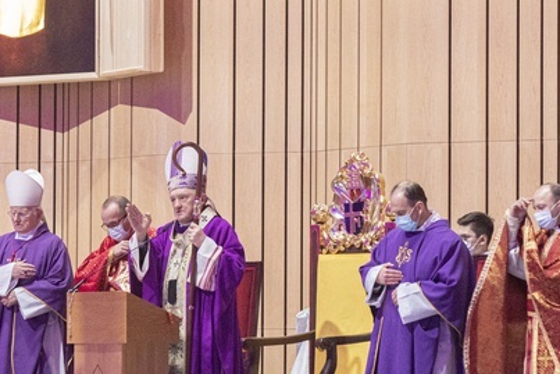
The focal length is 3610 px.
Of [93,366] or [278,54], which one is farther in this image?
[278,54]

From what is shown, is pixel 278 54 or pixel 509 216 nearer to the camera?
pixel 509 216

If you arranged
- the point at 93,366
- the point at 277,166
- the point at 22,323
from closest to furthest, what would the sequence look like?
the point at 93,366
the point at 22,323
the point at 277,166

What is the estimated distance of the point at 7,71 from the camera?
79.5 ft

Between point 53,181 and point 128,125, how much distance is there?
734mm

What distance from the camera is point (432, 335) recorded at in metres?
17.6

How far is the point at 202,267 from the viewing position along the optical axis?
718 inches

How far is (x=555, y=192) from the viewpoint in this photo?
17464mm

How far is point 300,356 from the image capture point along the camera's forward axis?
21733 mm

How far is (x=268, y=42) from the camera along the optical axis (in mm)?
23459

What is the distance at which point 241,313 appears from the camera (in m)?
21.2

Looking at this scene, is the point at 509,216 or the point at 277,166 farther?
the point at 277,166

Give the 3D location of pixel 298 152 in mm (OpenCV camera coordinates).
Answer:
(116, -223, 23202)

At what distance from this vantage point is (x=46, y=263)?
1975 centimetres

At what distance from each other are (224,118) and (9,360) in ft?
14.5

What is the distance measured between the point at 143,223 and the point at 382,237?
2203 millimetres

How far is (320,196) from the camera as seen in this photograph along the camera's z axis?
22877 mm

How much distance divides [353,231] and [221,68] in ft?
10.9

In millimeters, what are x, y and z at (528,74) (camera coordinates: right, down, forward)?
(1490, -674, 21611)

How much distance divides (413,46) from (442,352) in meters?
4.80

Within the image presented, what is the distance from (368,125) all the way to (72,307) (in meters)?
6.12

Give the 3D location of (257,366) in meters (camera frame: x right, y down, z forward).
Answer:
(-0.13, 1.01, 20.42)

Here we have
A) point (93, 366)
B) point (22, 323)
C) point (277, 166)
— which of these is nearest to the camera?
point (93, 366)
